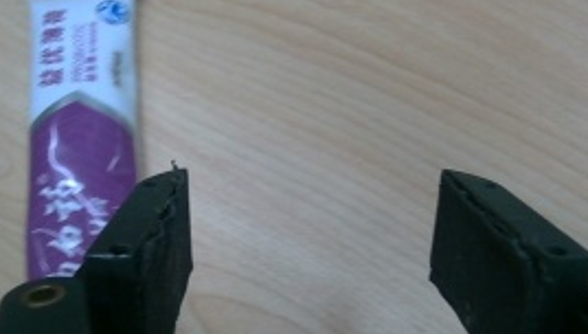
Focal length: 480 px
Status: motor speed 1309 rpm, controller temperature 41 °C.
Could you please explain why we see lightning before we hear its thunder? Light travels through air much faster than sound does, so the flash reaches us first.
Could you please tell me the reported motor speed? 1309 rpm.
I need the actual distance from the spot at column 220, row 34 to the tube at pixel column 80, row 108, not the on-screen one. approx. 2.7 inches
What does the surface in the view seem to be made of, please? It seems to be made of light-coloured wood or a wood-effect laminate.
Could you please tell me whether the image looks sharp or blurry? Somewhat blurry.
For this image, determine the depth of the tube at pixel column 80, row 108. approx. 6.3 inches
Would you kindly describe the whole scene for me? A purple and white tube-shaped package with Chinese characters lies on the left side of a pale surface with a visible grain. Two dark gripper fingers reach in from the lower left and lower right, with nothing held between them.
